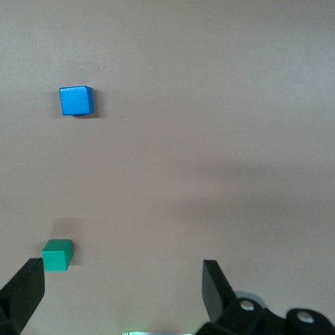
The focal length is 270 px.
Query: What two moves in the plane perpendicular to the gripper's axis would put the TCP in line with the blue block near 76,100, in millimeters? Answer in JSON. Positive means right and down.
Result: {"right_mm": -108, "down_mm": -143}
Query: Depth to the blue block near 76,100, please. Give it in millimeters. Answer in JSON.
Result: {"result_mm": 486}
